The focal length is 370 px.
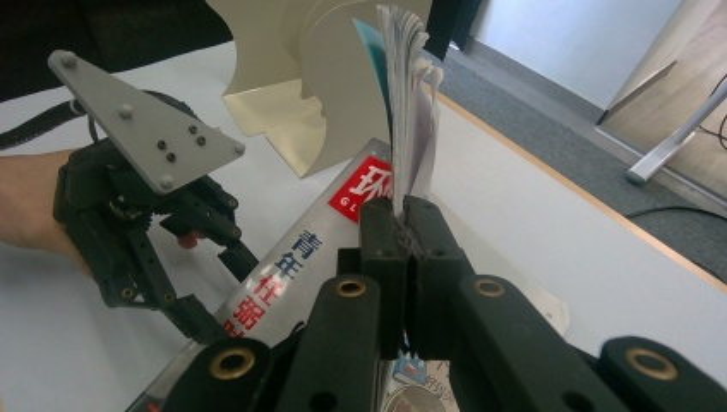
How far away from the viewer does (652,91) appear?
1824 mm

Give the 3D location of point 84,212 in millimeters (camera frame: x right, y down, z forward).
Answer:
(-150, 3, 199)

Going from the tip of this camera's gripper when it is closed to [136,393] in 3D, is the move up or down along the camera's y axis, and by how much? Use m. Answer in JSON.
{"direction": "down", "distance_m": 0.117}

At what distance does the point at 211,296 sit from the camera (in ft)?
0.975

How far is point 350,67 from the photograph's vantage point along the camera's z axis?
12.40 inches

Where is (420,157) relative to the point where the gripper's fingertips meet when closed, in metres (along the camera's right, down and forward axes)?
(0.010, -0.024, 0.007)

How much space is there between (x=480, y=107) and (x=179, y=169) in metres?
1.626

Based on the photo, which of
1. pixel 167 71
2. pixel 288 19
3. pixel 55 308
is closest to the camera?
pixel 55 308

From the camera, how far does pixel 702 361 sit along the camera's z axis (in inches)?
11.79

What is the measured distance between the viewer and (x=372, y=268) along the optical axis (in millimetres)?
80

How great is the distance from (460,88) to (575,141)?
0.542 m

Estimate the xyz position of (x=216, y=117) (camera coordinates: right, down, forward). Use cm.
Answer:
(-17.2, -10.6, 43.9)

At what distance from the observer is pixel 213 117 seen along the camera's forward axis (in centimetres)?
43.9

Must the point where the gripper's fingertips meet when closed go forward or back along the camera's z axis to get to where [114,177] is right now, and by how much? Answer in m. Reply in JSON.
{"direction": "forward", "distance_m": 0.088}

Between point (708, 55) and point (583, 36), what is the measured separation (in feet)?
4.255

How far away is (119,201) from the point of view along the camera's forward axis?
20.8 cm

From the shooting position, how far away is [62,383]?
24.8 cm

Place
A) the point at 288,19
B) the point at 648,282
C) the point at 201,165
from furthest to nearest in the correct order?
1. the point at 288,19
2. the point at 648,282
3. the point at 201,165

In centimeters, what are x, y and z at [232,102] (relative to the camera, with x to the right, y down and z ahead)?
(-16.0, -12.9, 45.9)

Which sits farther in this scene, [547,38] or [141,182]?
[547,38]

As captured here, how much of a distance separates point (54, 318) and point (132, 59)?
3.712 ft

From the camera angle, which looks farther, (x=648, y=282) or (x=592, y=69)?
(x=592, y=69)

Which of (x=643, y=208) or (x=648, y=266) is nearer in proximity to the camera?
(x=648, y=266)

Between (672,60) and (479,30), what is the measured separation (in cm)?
98.6

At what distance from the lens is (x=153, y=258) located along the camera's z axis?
21.0 centimetres

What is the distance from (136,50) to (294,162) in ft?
3.460

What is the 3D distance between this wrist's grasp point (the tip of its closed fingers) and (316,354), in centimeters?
6.0
